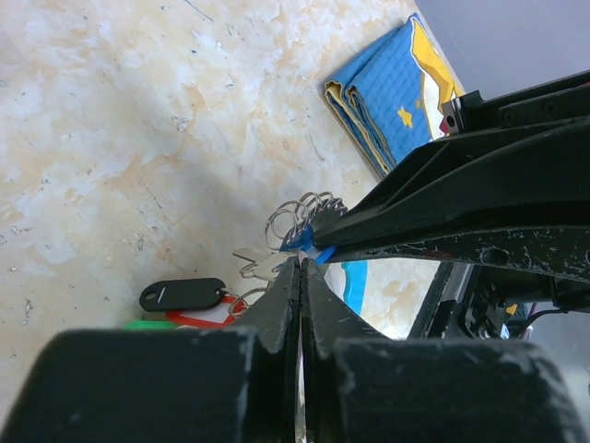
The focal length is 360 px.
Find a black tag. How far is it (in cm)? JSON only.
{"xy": [195, 294], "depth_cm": 20.1}
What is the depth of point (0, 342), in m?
0.162
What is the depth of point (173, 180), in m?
0.231
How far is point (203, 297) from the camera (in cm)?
20.0
